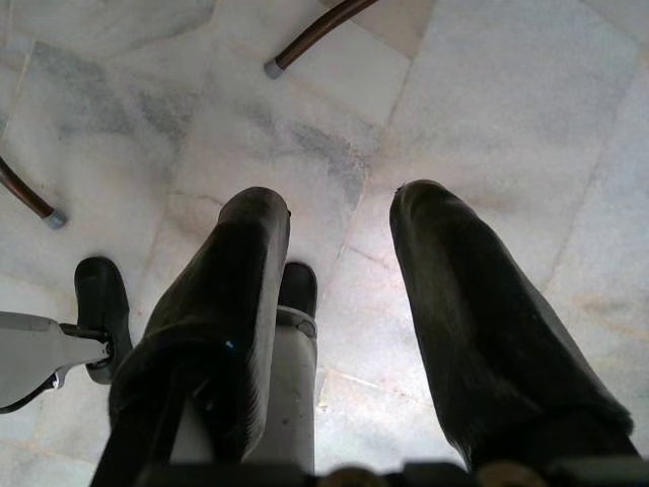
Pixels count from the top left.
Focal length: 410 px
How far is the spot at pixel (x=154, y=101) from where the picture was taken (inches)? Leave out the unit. 24.8
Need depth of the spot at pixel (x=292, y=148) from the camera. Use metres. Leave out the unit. 0.631
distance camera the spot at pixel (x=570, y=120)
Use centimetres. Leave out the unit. 63.0
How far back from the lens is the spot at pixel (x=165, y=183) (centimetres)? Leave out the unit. 63.4
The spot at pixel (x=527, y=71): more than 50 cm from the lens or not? Yes
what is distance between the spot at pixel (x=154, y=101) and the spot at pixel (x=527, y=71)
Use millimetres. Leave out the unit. 588
